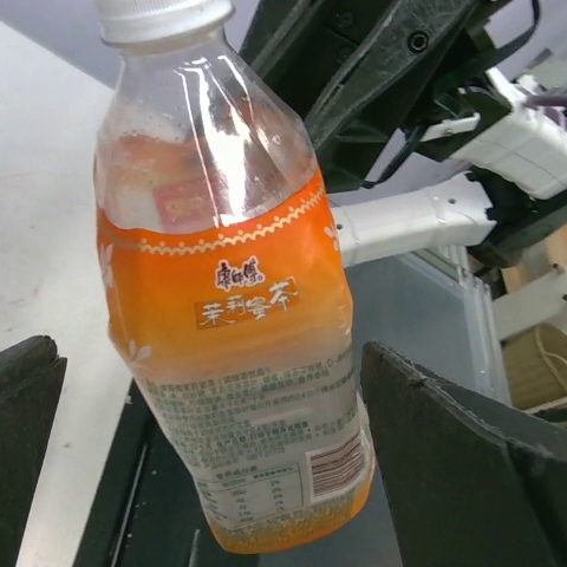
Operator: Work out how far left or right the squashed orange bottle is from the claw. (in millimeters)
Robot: right 6
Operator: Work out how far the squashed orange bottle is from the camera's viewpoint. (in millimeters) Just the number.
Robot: 111
